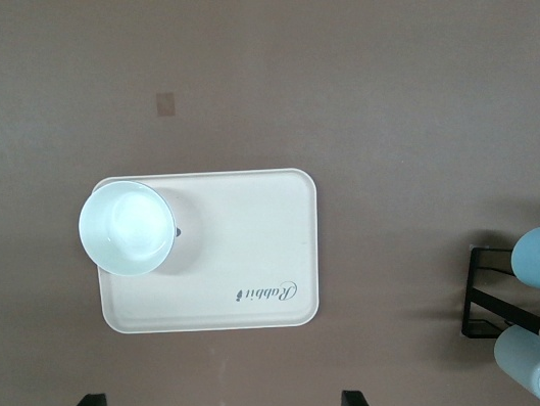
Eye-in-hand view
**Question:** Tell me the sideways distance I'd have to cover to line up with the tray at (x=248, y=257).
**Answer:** 0.6 cm to the right.

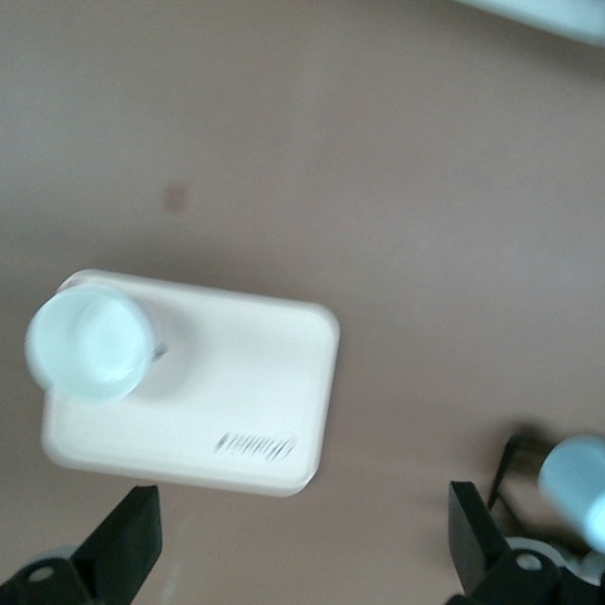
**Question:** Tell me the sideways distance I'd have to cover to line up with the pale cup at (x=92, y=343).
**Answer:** 25.9 cm to the left.

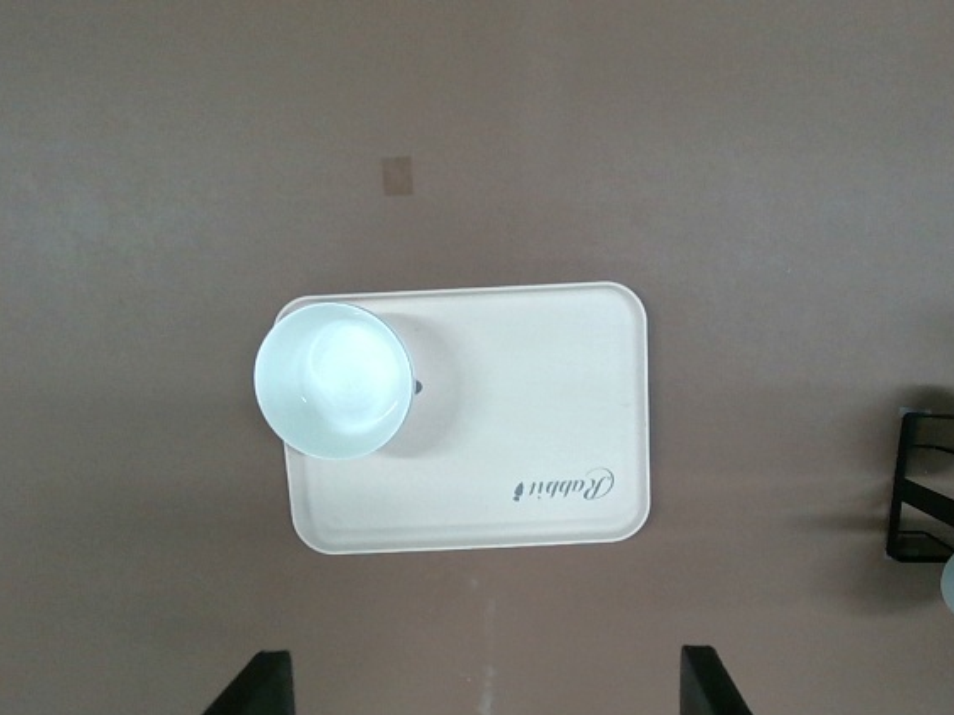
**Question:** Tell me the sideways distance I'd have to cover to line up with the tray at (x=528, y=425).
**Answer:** 0.7 cm to the right.

